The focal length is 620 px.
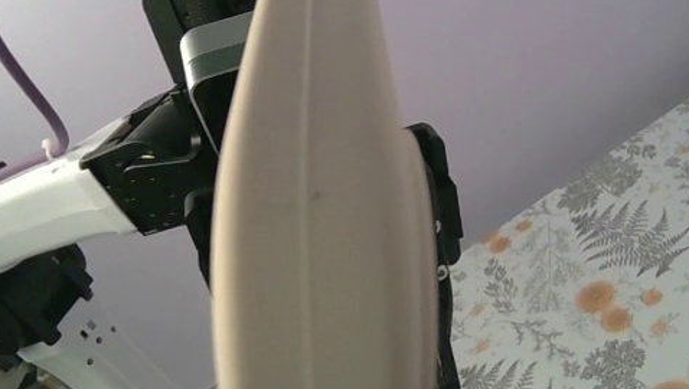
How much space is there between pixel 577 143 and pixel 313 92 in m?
0.865

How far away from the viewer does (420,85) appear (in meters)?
0.807

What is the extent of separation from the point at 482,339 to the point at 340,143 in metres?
0.679

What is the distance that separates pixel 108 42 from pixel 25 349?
39.3 cm

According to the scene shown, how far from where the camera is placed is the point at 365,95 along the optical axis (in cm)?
6.9

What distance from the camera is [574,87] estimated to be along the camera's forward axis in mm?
833

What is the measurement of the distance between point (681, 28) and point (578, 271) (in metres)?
0.380

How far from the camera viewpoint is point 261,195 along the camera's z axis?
0.203 feet

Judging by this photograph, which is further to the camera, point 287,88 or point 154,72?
point 154,72

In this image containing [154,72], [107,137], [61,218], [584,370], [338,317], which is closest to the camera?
[338,317]

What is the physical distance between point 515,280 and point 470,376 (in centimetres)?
13.4

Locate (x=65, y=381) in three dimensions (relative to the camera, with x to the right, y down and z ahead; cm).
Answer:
(-23.0, 15.3, 51.2)

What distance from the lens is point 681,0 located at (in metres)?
0.799

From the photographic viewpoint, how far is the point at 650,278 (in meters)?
0.622

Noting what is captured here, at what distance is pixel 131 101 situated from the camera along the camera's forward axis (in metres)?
0.765

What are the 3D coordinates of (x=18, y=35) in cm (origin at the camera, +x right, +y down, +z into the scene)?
(-39.1, -19.1, 71.8)

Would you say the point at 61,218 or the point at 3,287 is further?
the point at 3,287

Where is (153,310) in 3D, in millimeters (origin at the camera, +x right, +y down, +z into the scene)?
(-276, 166, 897)

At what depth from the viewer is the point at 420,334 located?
0.063 meters

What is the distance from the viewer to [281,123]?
0.215ft

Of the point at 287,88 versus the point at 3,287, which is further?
the point at 3,287

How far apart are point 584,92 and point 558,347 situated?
0.374 meters

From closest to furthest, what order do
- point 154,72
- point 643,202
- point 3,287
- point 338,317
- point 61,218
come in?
1. point 338,317
2. point 61,218
3. point 3,287
4. point 643,202
5. point 154,72
